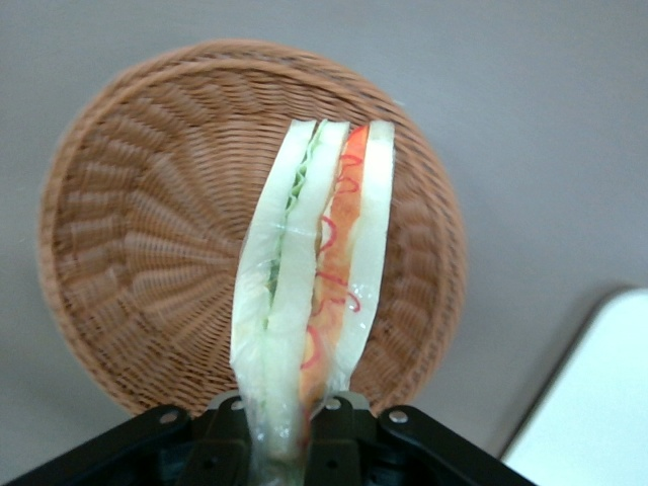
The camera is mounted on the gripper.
From where this photo was taken, how far away is the tray at pixel 609,405? No need to be exact. 328 mm
What is the direct line distance between the surface at 602,285 and the tray at pixel 609,405? No need to be exact. 107 mm
From this vantage point, how far off is the surface at 65,276? No need to be exact. 280 mm
depth from camera for the sandwich at pixel 319,273
No need to be exact. 137 mm
